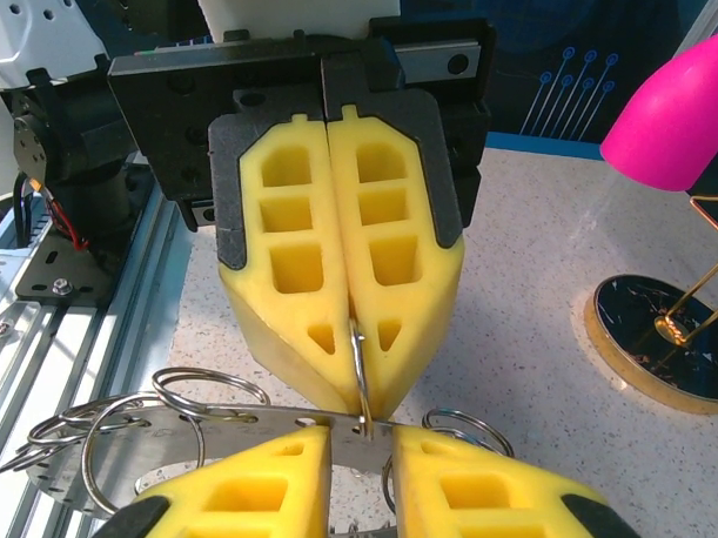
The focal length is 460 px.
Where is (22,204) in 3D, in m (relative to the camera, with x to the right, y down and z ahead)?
(-0.313, -0.060, 0.422)

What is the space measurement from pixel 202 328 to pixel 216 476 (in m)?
0.32

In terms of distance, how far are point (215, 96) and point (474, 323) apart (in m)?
0.36

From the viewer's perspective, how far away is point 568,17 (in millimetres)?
649

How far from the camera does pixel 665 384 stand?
1.282 feet

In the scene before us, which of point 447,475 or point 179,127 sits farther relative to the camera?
point 179,127

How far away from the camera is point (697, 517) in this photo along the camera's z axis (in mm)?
331

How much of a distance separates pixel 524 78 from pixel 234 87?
0.70 metres

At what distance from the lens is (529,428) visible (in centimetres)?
36.0

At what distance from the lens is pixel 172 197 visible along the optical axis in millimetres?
140

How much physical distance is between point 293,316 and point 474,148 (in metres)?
0.09

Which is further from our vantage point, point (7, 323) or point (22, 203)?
point (22, 203)

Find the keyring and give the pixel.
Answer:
(188, 407)

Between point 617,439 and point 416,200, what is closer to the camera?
point 416,200

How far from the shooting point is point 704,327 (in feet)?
1.35

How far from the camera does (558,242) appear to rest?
552 millimetres

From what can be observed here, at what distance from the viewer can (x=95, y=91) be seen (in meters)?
0.33

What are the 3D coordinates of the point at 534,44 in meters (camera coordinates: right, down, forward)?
(0.255, -0.327, 0.671)
